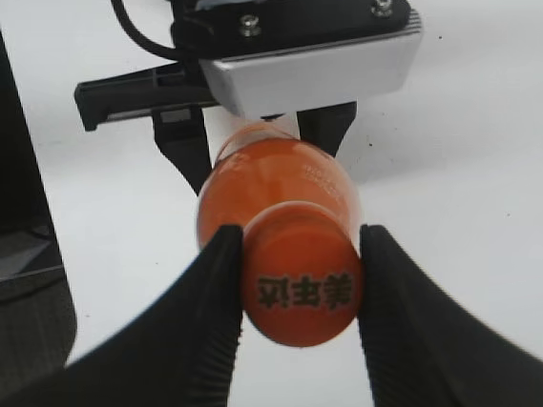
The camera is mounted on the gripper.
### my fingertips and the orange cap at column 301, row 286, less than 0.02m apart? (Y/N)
Y

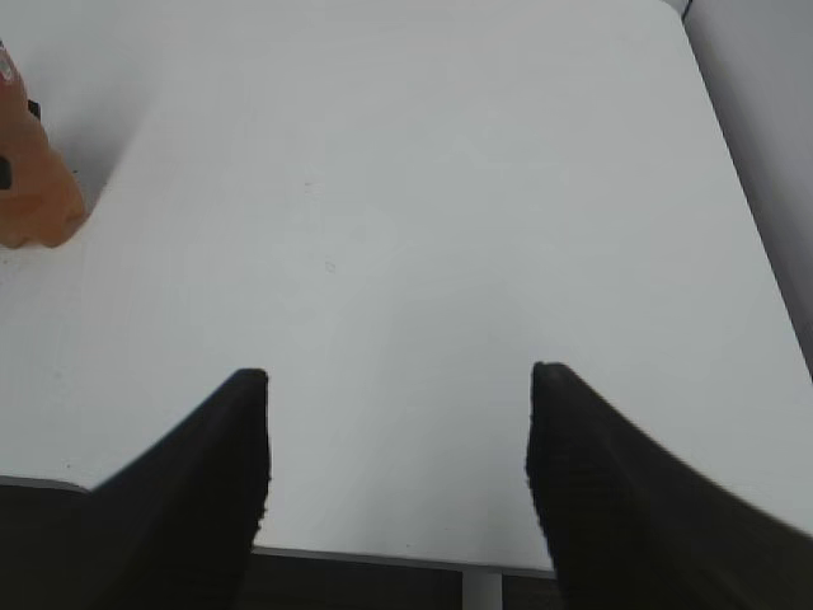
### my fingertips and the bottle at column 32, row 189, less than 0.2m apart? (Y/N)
N

